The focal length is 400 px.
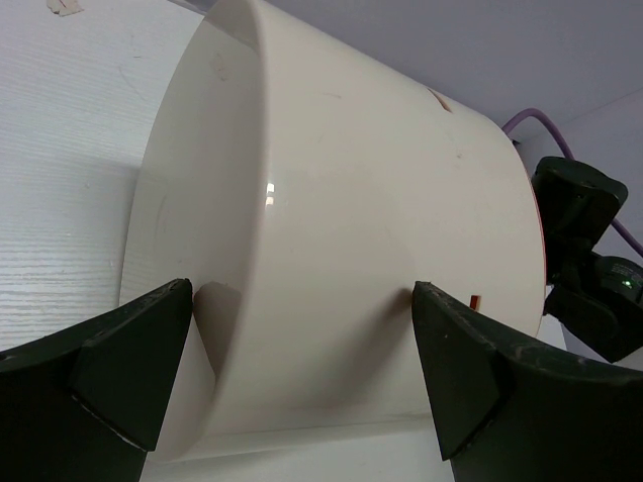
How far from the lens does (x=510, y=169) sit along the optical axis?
0.658ft

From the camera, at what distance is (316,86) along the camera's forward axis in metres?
0.140

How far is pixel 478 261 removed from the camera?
0.172m

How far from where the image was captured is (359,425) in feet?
0.559

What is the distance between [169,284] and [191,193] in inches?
1.92

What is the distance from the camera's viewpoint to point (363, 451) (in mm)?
410

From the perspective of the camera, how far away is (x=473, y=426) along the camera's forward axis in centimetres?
9.1

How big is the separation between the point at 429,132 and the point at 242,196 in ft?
0.291

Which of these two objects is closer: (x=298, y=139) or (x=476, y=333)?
(x=476, y=333)

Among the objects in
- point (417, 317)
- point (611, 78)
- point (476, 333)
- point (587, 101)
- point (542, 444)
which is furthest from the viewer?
point (587, 101)

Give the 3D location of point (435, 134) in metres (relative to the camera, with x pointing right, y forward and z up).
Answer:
(0.049, 0.172, 0.046)

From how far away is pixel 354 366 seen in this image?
0.146 metres

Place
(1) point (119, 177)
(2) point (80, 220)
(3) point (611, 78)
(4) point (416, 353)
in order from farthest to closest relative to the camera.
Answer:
(3) point (611, 78)
(1) point (119, 177)
(2) point (80, 220)
(4) point (416, 353)

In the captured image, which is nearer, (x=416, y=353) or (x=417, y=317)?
(x=417, y=317)

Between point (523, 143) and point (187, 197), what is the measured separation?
2.993ft

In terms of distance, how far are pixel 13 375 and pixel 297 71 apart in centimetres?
11.8

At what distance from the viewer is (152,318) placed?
4.45 inches

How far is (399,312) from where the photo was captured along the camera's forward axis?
0.490 feet

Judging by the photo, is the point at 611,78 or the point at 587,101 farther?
the point at 587,101

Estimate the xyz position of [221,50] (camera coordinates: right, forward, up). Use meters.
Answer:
(-0.042, 0.165, 0.080)

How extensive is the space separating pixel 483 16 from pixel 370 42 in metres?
0.148

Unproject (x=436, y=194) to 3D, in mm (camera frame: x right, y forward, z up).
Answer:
(46, 160, 19)

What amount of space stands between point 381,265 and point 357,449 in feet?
1.104
